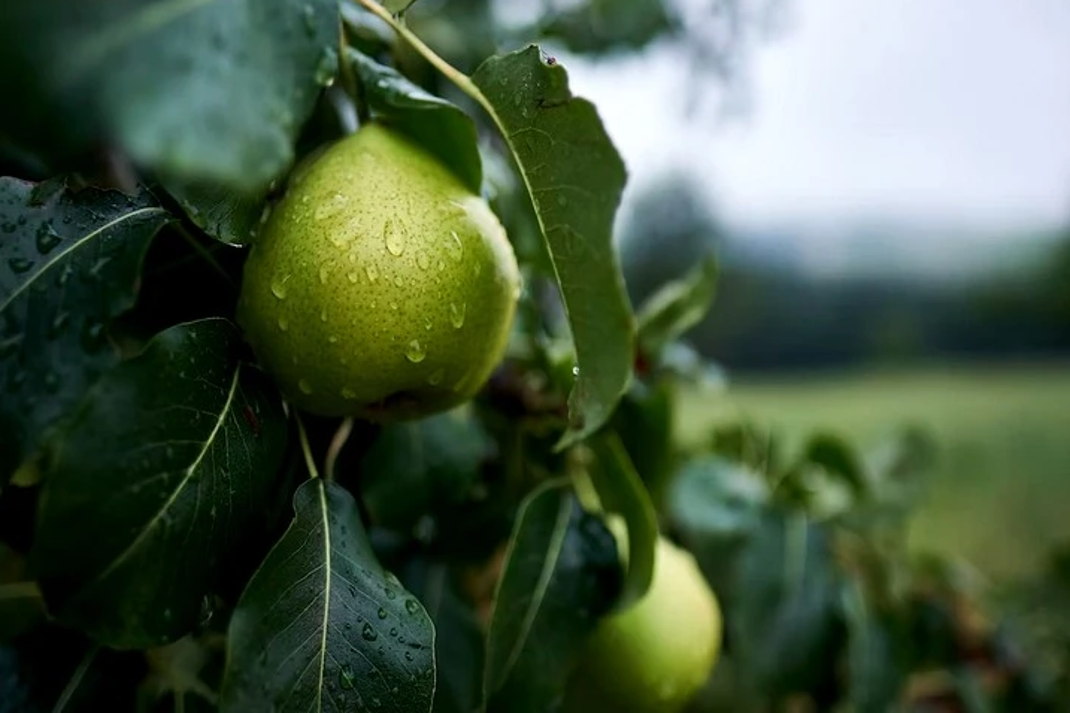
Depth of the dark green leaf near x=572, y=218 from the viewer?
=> Depth: 12.1 inches.
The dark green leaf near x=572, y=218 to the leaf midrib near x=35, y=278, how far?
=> Around 4.6 inches, point to point.
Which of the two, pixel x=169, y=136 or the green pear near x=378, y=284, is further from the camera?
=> The green pear near x=378, y=284 is the more distant one.
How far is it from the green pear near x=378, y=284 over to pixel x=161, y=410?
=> 2.2 inches
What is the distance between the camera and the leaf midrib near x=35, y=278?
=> About 11.5 inches from the camera.
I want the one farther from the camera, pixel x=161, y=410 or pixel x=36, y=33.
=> Pixel x=161, y=410.
